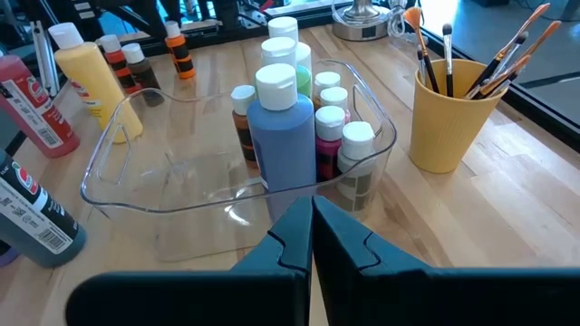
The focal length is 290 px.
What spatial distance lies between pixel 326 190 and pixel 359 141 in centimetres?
4.7

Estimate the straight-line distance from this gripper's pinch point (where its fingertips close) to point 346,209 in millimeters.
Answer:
170

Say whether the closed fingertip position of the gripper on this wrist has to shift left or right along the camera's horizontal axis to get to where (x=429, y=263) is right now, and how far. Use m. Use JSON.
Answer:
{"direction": "right", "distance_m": 0.116}

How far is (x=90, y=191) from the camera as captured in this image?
22.7 cm

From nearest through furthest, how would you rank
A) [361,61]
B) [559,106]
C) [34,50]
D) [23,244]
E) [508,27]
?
[23,244], [361,61], [34,50], [559,106], [508,27]

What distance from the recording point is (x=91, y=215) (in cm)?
34.3

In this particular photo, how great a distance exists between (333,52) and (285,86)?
0.44 m

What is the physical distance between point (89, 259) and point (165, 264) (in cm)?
8.5

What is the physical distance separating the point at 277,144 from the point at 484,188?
0.25m

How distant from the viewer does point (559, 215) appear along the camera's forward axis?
0.28m

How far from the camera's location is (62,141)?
41.8 cm

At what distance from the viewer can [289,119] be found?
0.20 metres

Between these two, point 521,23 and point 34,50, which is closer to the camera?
point 34,50

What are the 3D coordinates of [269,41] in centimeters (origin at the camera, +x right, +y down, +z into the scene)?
(-1.6, -9.6, 23.9)

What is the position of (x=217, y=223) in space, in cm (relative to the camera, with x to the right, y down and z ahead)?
(-7.8, 6.9, 31.9)

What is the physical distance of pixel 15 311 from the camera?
0.878 feet

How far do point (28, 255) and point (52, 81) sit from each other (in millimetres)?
438

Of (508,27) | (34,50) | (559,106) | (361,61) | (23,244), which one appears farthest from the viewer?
(508,27)

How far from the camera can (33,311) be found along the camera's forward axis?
26.6 cm

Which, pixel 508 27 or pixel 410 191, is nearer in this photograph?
pixel 410 191

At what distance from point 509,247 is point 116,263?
0.38 metres

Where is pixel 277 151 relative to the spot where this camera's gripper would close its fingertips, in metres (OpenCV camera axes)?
(-0.019, -0.024, 0.107)

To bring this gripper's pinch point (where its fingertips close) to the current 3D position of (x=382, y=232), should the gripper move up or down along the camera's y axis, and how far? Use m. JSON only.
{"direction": "down", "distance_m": 0.054}

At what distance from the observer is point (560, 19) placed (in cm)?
242.8

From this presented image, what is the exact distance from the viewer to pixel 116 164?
0.40m

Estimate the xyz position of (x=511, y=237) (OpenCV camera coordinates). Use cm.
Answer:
(20.8, 7.4, 27.3)

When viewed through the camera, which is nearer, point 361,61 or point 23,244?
point 23,244
